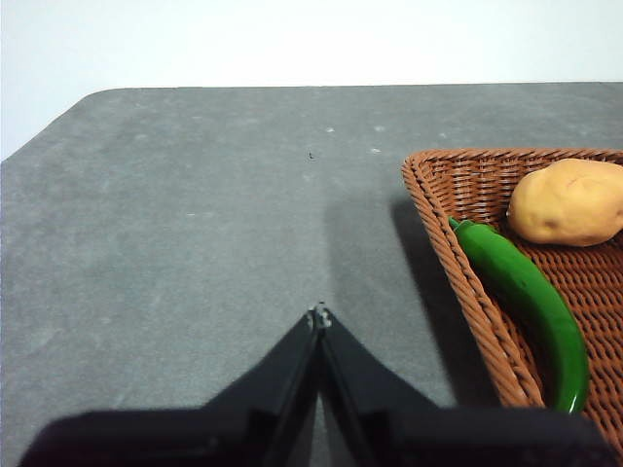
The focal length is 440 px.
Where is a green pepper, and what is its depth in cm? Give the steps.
Pixel: (526, 303)
Edge pixels: (485, 225), (585, 402)
Size in the image = sqrt((585 - 485)**2 + (402 - 225)**2) = 203 px
Actual size ~ 12.6 cm
Depth = focal length * actual size / size in the image = 440 * 12.6 / 203 = 27.3 cm
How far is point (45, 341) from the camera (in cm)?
27.3
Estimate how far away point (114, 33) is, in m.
0.646
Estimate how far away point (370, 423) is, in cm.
6.6
